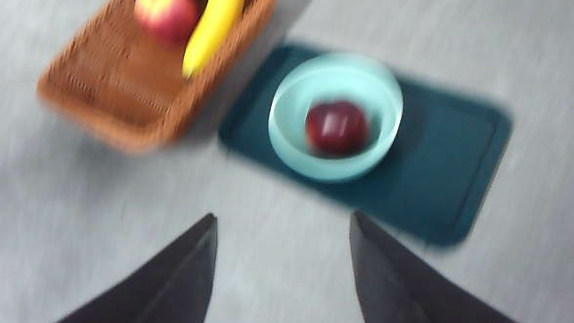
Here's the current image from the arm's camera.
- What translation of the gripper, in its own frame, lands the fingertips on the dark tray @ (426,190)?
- right 0.133m, down 0.134m, forward 0.251m
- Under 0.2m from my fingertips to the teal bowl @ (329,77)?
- no
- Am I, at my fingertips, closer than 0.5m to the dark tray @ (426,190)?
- yes
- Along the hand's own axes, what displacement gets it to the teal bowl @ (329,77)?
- right 0.047m, down 0.047m, forward 0.322m
